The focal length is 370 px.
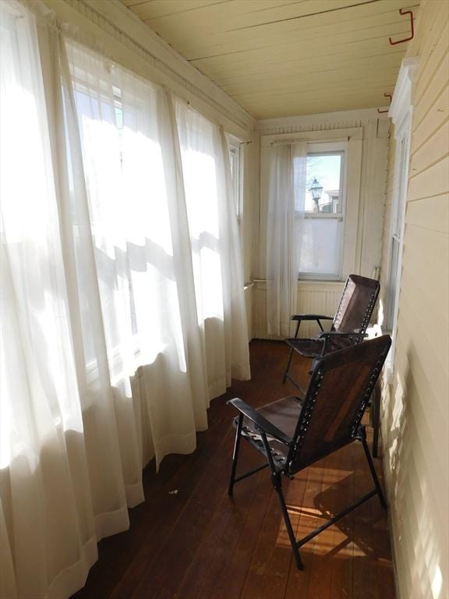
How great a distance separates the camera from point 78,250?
1.53 metres

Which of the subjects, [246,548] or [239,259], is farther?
[239,259]

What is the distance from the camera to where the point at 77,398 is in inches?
57.4

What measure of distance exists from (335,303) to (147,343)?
2750mm

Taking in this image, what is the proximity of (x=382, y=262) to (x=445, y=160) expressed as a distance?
2849 millimetres

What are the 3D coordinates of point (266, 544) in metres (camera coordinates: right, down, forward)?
(0.20, 1.15, 1.72)

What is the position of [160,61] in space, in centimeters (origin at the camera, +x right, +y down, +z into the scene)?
(-39, -143, 221)

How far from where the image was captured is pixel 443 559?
90cm

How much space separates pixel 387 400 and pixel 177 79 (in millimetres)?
2480

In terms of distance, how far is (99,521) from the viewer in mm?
1742

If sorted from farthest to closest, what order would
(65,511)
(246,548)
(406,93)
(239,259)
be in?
1. (239,259)
2. (406,93)
3. (246,548)
4. (65,511)

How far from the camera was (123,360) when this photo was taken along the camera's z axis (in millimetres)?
1791

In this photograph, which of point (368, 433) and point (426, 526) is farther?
point (368, 433)

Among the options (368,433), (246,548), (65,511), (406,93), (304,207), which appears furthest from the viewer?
(304,207)

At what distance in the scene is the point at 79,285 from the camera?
1534 millimetres

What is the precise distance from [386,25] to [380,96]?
1.43 meters

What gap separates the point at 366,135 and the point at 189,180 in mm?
2327

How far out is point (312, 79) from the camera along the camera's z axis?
9.45 ft

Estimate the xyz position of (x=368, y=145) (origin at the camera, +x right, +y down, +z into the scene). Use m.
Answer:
(1.50, -1.61, 3.84)

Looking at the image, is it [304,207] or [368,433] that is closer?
[368,433]

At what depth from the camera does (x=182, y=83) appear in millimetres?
2490

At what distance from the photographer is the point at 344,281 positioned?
4.18 m

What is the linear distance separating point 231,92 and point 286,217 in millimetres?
1457
